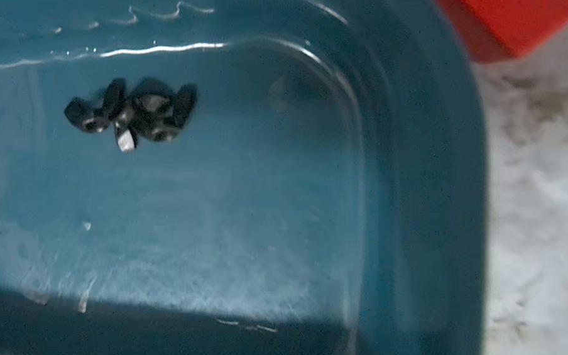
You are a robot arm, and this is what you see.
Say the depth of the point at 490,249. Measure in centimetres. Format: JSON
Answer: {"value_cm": 16.2}
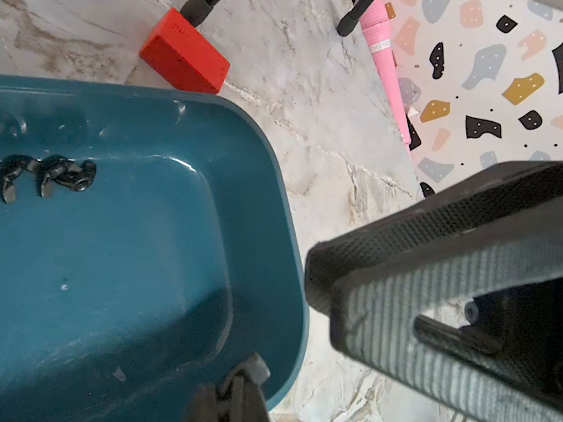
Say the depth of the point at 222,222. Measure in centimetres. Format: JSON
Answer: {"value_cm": 27.3}
